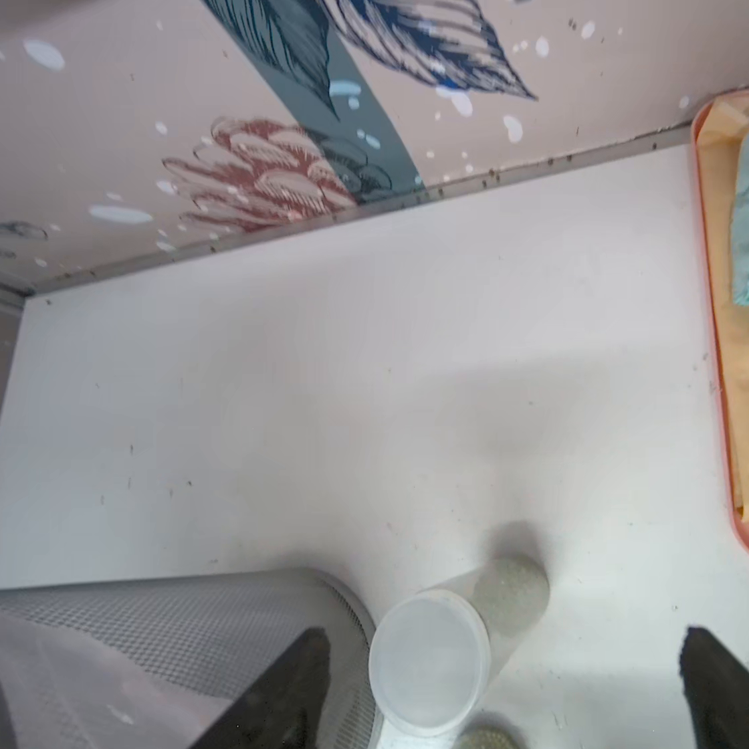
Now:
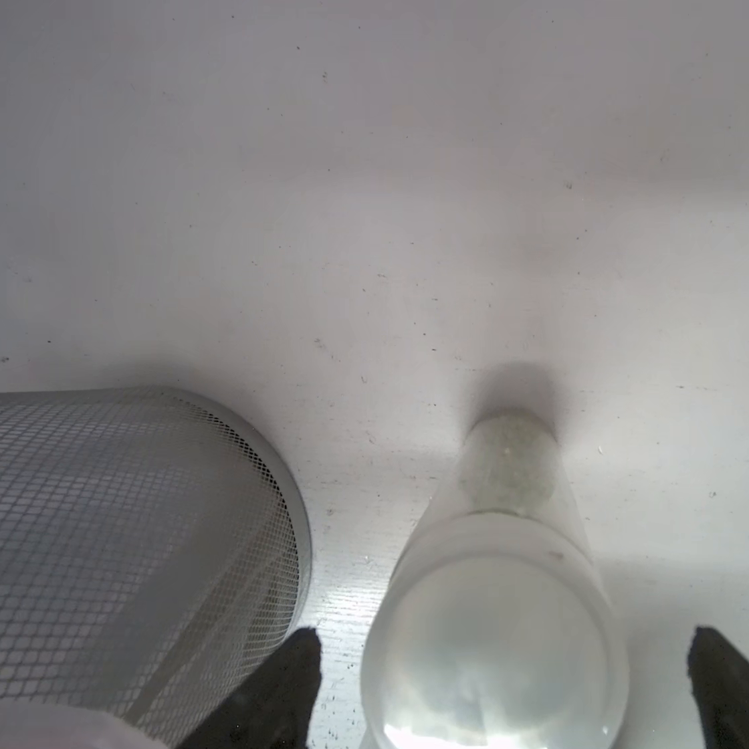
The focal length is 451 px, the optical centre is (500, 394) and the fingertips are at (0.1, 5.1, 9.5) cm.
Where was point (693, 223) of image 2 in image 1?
[614, 410]
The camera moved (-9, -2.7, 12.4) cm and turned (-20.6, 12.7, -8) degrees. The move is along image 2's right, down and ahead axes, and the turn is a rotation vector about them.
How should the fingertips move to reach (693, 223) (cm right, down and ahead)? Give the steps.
In image 1: (614, 410)
Lens distortion: small
Corrected for the turn = (614, 410) rotated by (20.6, -12.7, 8) degrees = (522, 254)
Disparity in x = 522 - 693 = -171 px
Pixels from centre = 522 - 500 = 22 px
Depth = (focal length * move right - pixels from centre * move ahead) / disparity = (451 * (-9) - 22 * 12.4) / (-171) = (-4059 - 272.8) / (-171) = -4331.8 / (-171) = 25.3 cm
Right of the camera ~ 10.8 cm
Down from the camera ~ -8.9 cm
From the fingertips = (right, down, depth) - fingertips = (10.8, -8.9, 25.3) - (0.1, 5.1, 9.5) = (10.7, -14.0, 15.8) cm
Would the fingertips close on that exact spot? no
